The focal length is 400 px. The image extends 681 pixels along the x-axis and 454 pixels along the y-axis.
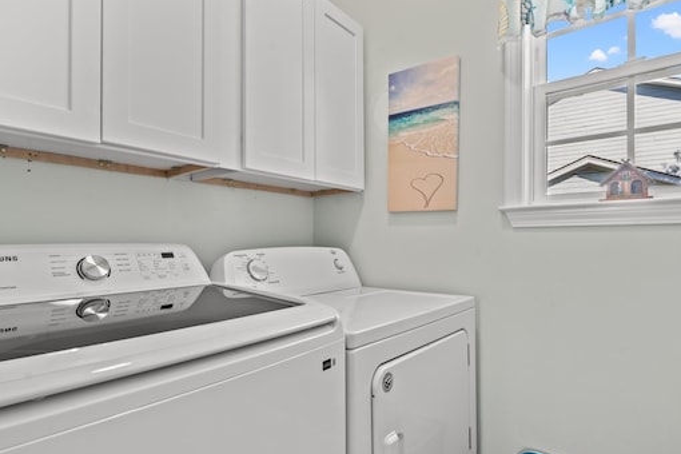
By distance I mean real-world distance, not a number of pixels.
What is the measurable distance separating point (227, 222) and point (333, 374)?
102cm

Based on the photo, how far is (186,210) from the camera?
163 cm

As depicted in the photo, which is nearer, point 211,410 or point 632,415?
point 211,410

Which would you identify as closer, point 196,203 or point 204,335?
point 204,335

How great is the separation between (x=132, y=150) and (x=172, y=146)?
0.12 metres

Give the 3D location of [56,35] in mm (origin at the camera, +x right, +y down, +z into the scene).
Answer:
(-722, -486, 996)

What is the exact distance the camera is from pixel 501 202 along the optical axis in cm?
168

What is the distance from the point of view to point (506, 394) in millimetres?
1660

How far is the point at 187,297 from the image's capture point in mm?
1182

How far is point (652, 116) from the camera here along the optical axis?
152 centimetres

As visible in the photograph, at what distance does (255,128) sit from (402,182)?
2.51ft

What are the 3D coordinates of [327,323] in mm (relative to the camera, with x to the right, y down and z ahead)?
(-34, 246, 1007)

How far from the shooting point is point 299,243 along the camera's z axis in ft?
7.18

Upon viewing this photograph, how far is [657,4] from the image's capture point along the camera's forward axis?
149 cm

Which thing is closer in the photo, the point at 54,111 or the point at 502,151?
the point at 54,111

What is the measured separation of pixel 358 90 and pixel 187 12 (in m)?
0.94

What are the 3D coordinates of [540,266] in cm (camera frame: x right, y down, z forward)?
(77, 16, 160)

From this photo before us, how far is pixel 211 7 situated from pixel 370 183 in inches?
41.4

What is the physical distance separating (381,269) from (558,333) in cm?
80

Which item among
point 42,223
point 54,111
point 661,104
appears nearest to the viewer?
point 54,111

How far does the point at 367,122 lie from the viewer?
6.80 feet

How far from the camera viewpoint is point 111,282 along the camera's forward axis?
3.90ft

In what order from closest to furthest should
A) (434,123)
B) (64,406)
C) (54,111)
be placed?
(64,406) < (54,111) < (434,123)
